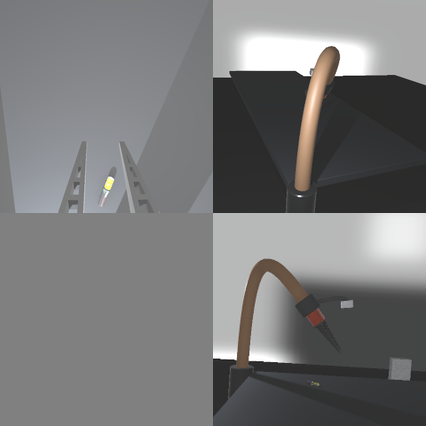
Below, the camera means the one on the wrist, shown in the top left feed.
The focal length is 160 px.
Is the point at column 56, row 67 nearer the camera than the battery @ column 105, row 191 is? no
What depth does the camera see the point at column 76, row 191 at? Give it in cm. approx. 25.9 cm
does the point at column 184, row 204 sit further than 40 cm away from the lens no
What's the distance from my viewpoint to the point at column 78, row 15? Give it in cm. approx. 30.0 cm
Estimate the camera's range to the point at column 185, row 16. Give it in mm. approx. 286 mm
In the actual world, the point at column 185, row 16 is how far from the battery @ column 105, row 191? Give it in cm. approx. 32.3 cm
